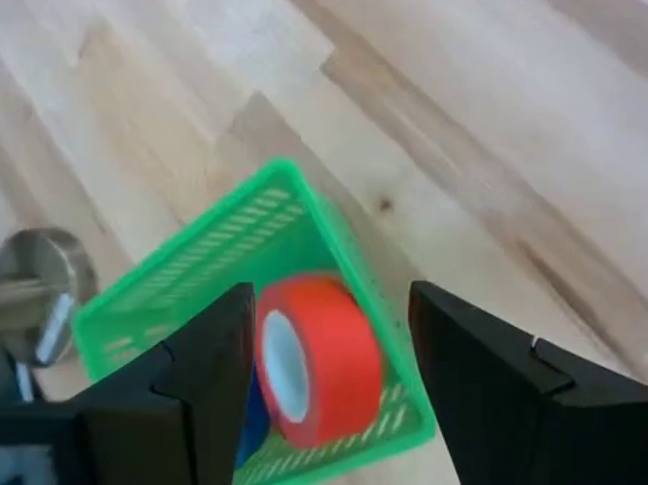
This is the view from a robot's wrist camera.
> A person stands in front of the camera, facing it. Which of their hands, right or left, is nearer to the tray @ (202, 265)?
right
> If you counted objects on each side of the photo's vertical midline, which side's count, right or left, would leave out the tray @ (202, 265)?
right
